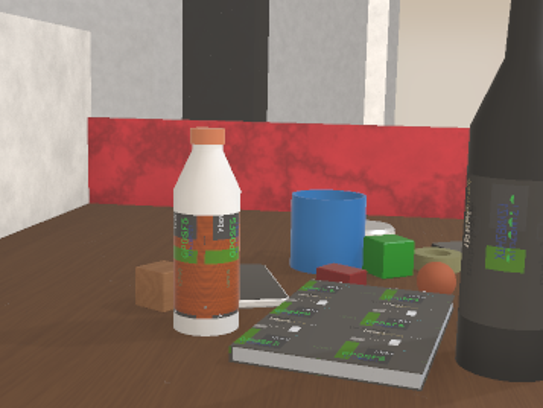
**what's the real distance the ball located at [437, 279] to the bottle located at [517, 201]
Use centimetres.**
22.2 centimetres

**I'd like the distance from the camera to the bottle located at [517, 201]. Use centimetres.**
52.0 centimetres

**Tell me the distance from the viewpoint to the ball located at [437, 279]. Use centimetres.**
72.8 centimetres

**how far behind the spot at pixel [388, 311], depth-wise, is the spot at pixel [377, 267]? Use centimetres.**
17.2 centimetres

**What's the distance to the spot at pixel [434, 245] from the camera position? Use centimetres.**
98.4 centimetres

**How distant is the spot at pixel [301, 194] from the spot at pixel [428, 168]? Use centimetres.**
40.7 centimetres

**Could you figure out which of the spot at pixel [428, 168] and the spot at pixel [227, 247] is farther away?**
The spot at pixel [428, 168]

